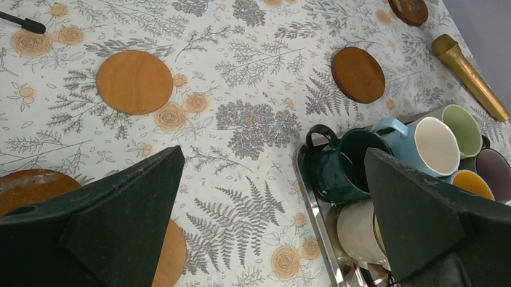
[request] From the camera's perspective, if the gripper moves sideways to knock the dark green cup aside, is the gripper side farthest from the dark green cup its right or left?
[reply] left
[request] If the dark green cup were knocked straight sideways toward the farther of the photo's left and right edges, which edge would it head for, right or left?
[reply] left
